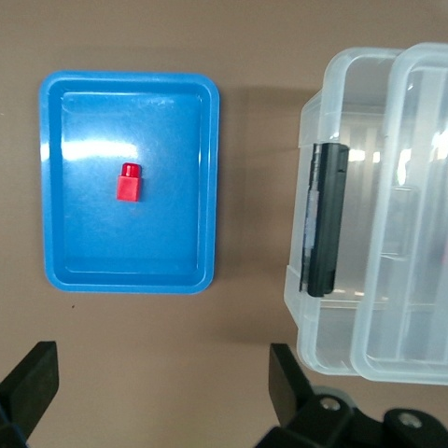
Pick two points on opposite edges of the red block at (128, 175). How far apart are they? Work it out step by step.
Real span ≈ 5.8 cm
Opposite edges: (128, 162), (128, 201)
Span in pixels = 201 - 162 = 39 px
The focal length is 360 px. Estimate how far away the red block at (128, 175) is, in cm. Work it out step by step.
Depth = focal length × real span / span in pixels = 360 × 5.8 / 39 = 53.5 cm
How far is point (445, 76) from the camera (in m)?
0.432
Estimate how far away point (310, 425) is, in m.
0.094
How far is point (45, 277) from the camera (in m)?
0.595
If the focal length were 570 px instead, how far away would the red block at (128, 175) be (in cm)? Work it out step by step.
Depth = focal length × real span / span in pixels = 570 × 5.8 / 39 = 84.8 cm
